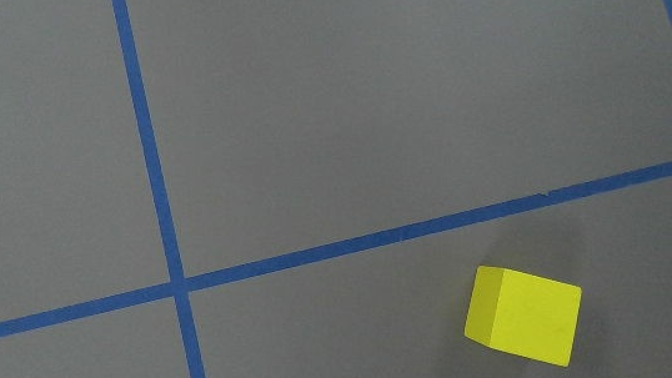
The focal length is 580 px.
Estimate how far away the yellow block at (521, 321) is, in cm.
35.1
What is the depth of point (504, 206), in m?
0.41
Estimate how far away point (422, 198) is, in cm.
41.5
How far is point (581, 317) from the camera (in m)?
0.40
